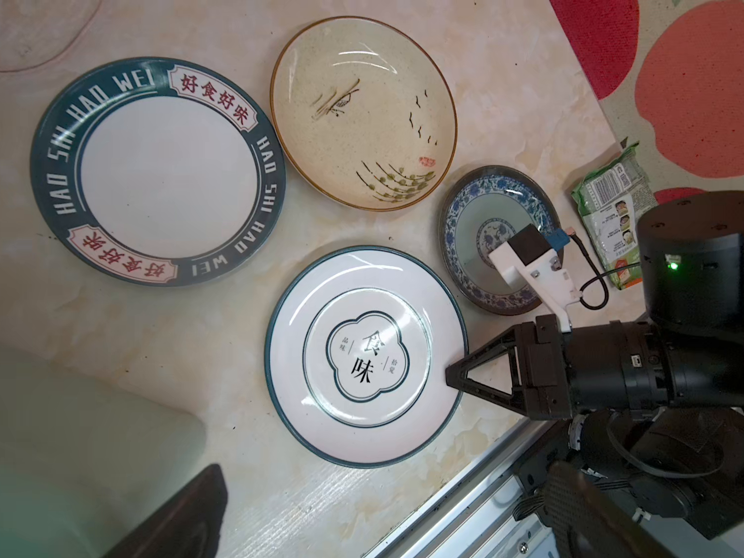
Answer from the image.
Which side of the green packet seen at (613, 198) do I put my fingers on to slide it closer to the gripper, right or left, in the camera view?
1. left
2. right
2. right
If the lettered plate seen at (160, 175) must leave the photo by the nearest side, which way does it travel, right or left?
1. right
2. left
2. left
